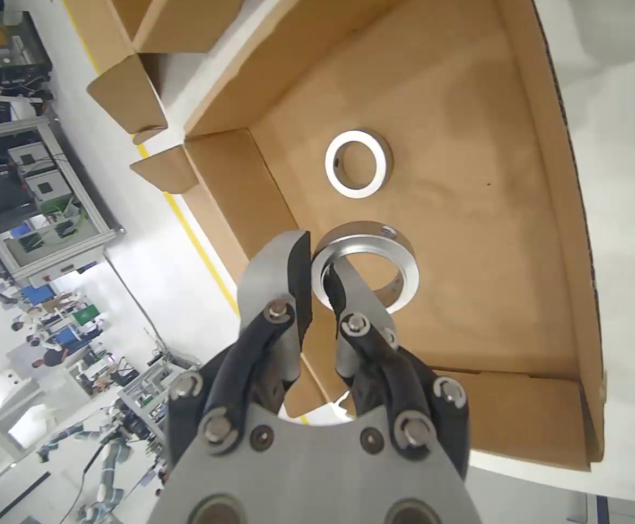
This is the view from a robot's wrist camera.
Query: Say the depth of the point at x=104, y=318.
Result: Looks like 489.7 cm.
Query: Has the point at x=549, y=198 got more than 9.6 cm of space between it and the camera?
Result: Yes.
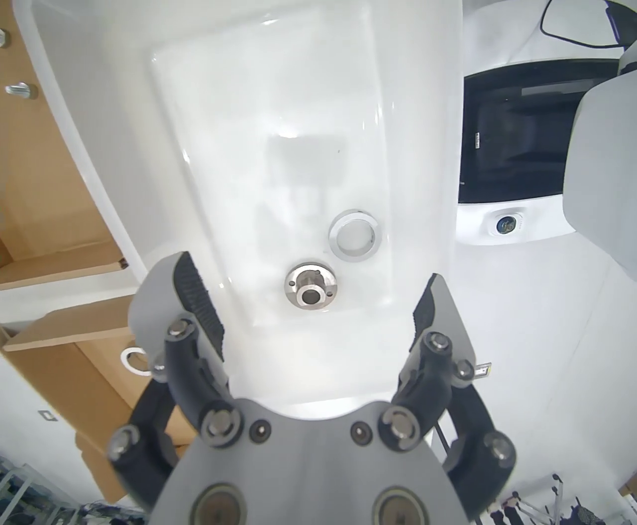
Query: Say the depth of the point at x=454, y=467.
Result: Looks like 6.3 cm.
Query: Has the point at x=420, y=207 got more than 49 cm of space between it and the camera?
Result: No.
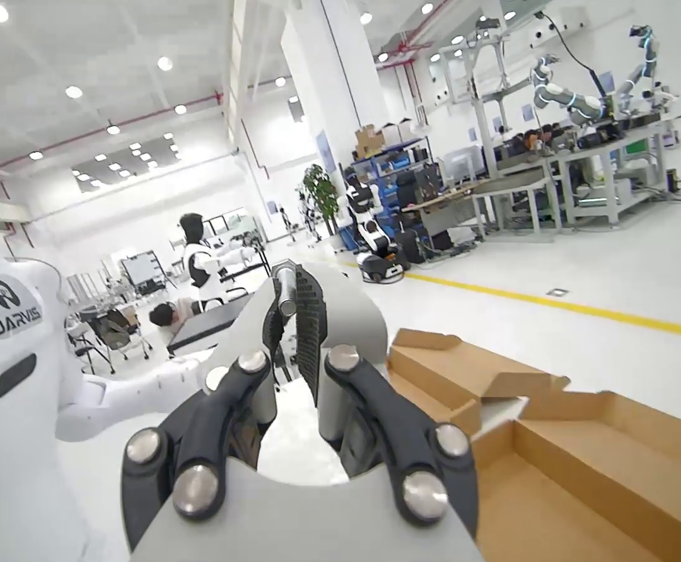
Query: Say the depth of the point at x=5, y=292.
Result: Looks like 27.2 cm.
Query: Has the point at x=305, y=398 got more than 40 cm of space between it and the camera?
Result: Yes.
